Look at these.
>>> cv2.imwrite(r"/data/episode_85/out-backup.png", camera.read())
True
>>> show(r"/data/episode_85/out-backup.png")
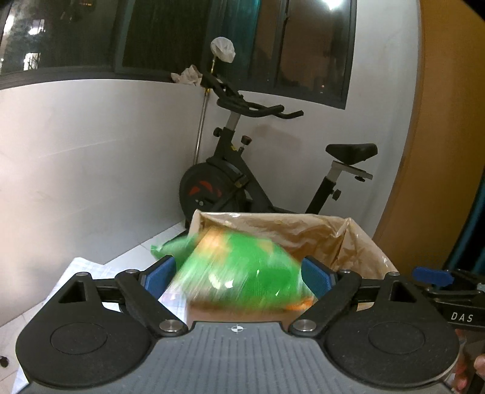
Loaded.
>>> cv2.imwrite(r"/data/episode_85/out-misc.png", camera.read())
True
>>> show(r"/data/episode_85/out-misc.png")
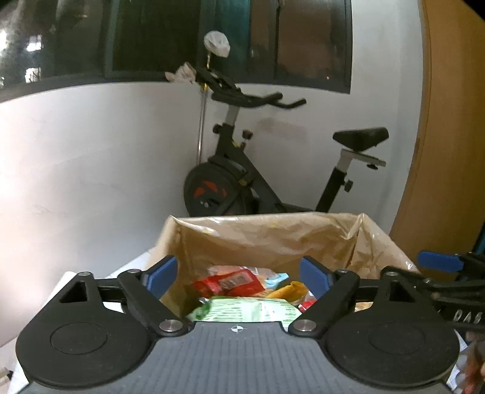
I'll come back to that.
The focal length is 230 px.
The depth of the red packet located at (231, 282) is 25.2 cm.
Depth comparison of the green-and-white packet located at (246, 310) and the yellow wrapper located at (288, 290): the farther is the yellow wrapper.
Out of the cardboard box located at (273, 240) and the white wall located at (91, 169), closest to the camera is the cardboard box.
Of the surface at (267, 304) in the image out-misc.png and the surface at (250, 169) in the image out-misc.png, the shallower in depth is the surface at (267, 304) in the image out-misc.png.
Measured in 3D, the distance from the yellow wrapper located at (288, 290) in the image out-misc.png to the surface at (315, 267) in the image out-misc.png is 17.3 cm.
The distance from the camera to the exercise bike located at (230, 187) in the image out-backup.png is 121.1 cm.
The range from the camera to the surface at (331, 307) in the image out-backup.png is 6.8 cm.
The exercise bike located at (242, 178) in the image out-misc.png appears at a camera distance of 112.0 cm.
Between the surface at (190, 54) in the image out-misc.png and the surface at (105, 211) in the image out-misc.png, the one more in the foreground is the surface at (105, 211) in the image out-misc.png.
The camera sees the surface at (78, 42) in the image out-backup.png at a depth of 66.9 cm.
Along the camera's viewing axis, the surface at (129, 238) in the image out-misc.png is 116.7 cm out.
